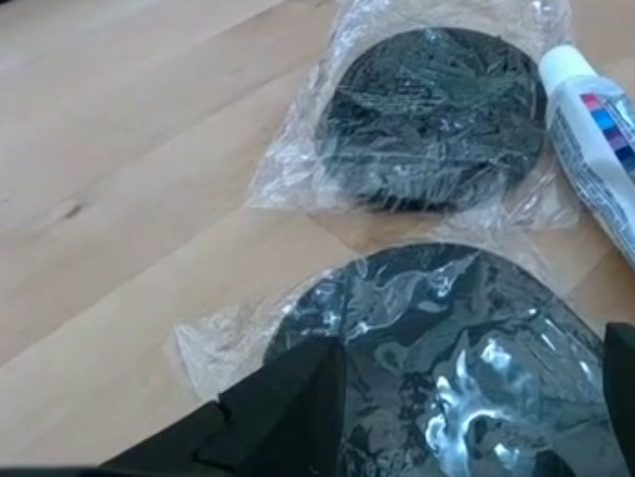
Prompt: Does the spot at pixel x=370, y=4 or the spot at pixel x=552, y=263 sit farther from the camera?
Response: the spot at pixel x=370, y=4

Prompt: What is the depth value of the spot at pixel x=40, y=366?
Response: ~15.7 centimeters

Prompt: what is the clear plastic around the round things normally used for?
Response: it's normally used to wrap things and keep them clean and protected.

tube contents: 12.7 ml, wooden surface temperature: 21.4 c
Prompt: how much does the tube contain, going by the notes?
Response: 12.7 ml

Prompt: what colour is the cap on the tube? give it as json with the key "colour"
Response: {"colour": "white"}

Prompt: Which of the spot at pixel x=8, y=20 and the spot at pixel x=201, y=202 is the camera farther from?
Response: the spot at pixel x=8, y=20

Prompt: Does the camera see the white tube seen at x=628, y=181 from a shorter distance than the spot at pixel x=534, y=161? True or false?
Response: true

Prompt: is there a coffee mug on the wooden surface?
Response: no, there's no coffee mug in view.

